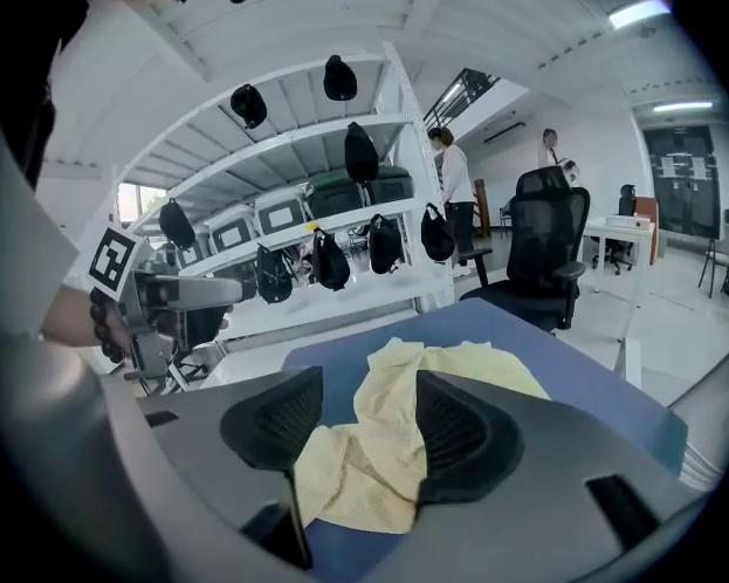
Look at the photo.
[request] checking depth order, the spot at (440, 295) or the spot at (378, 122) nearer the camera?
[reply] The spot at (378, 122)
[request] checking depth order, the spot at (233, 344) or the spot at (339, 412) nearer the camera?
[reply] The spot at (339, 412)
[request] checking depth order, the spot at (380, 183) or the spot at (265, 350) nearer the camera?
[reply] The spot at (380, 183)
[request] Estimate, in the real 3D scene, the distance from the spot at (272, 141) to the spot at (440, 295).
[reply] 45.3 inches
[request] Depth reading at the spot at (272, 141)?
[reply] 23.1 inches
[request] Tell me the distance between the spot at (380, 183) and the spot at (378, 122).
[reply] 12.3 inches
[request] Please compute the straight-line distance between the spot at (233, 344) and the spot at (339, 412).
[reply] 72.3 inches
